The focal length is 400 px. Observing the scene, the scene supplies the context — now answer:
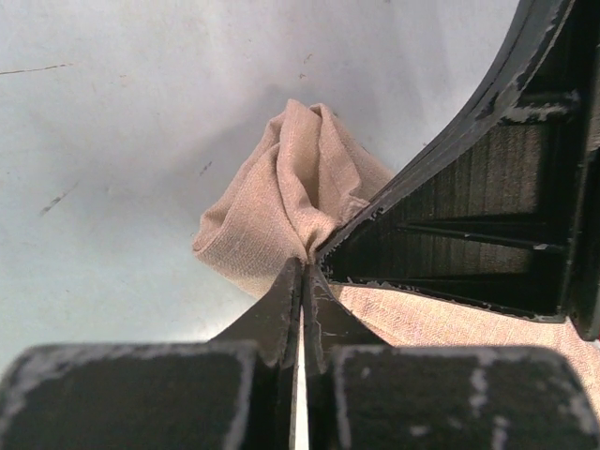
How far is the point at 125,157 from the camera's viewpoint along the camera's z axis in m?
0.164

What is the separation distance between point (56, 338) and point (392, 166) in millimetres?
166

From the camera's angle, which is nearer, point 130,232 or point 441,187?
point 441,187

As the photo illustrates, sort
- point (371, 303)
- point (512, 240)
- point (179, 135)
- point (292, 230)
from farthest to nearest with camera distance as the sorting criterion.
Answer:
1. point (371, 303)
2. point (179, 135)
3. point (292, 230)
4. point (512, 240)

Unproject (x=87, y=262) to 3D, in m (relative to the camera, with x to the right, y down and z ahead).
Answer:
(-0.084, 0.015, 0.160)

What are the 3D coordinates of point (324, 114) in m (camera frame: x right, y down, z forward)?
(0.010, -0.045, 0.165)

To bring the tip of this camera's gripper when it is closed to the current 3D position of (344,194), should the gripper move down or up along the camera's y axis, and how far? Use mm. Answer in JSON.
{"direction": "up", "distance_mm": 30}

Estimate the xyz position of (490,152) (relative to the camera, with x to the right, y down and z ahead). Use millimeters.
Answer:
(54, -20, 112)

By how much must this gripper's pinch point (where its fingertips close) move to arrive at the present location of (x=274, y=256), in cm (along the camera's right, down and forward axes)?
(-1.1, -0.7, 0.1)

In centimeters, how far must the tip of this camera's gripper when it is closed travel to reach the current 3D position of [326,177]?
4.1

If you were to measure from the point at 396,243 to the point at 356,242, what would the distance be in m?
0.013

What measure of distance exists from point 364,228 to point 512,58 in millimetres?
65

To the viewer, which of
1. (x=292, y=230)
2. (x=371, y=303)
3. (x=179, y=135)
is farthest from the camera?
(x=371, y=303)

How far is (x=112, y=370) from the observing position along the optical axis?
33mm

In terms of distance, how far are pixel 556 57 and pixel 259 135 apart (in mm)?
118

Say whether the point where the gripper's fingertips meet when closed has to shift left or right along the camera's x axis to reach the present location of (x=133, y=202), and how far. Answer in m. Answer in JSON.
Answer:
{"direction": "left", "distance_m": 0.069}

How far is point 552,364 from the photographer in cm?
3.3

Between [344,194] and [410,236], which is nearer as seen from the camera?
[410,236]

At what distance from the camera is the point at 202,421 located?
0.031 metres

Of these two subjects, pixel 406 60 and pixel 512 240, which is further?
pixel 406 60

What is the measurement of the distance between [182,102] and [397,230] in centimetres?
10.5

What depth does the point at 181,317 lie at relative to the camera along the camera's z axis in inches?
6.75

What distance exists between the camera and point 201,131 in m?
0.173

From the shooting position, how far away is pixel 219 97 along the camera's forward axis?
176mm

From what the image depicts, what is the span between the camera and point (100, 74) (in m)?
0.161

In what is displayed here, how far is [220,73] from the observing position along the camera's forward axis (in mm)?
176

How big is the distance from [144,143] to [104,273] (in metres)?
0.055
